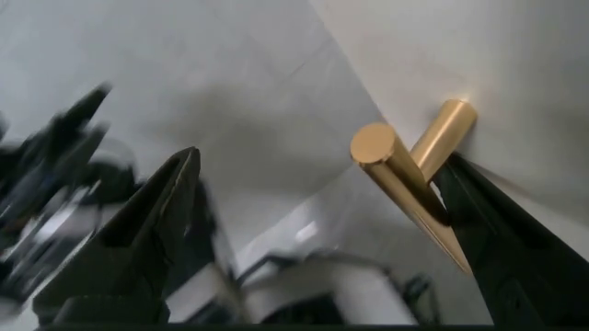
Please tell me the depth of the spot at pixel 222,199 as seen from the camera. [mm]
864 millimeters.
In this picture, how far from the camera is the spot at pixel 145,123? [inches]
25.0 inches.
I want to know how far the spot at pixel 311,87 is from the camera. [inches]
25.9 inches.
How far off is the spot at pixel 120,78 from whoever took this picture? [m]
0.590 meters.
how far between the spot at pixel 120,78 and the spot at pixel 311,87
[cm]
38.3 centimeters.
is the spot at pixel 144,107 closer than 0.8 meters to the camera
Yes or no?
Yes.
